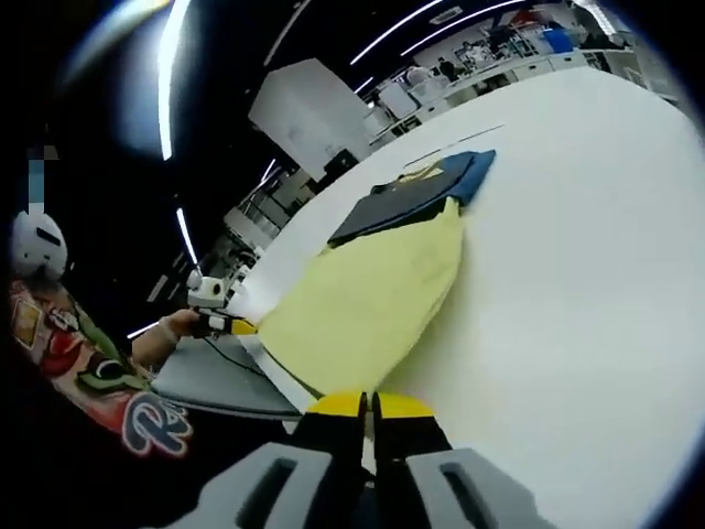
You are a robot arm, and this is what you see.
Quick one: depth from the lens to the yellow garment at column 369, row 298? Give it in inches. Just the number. 8.1
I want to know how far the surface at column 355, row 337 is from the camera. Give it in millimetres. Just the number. 177
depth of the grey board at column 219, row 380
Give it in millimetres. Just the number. 249
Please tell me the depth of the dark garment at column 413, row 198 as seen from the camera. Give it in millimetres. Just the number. 320
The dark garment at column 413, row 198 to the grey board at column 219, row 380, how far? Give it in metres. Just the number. 0.377
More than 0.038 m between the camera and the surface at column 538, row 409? yes
